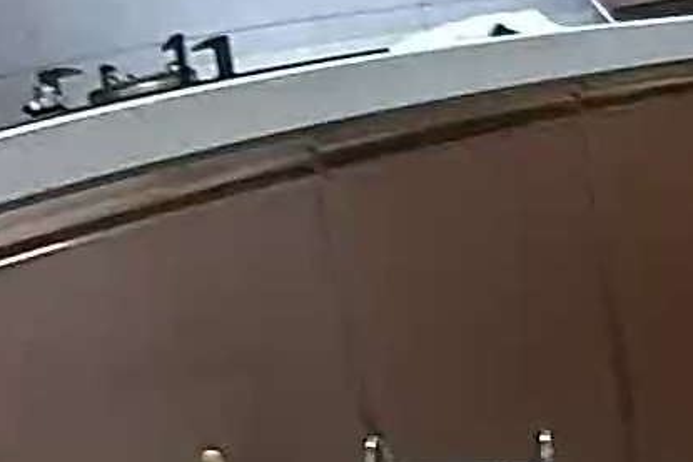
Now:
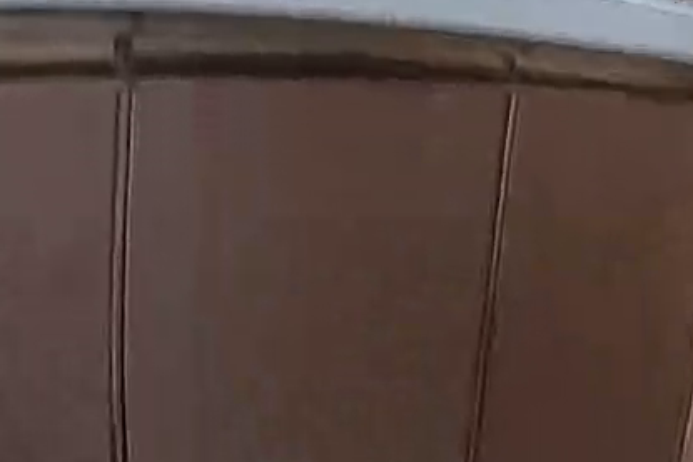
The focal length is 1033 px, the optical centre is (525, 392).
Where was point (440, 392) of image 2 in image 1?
[585, 348]
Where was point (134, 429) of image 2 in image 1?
[374, 410]
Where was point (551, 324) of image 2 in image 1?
[659, 282]
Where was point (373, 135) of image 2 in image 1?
[490, 174]
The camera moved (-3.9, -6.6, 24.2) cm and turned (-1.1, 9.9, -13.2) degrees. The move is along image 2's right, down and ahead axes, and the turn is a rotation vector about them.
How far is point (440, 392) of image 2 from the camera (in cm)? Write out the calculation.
Match in image 1: (585, 348)
Lens distortion: small
With the camera's turn undone = (585, 348) rotated by (1.1, -9.9, 13.2) degrees = (418, 322)
Disparity in y = 322 - 392 = -70 px
Pixels from centre = 322 - 392 = -70 px
Depth = (focal length * move down - pixels from centre * move ahead) / disparity = (1033 * (-6.6) - (-70) * 24.2) / (-70) = (-6817.8 - (-1694)) / (-70) = -5123.8 / (-70) = 73.2 cm
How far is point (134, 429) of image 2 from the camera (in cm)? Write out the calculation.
Match in image 1: (374, 410)
Lens distortion: too large to triangulate
Depth: about 54.4 cm
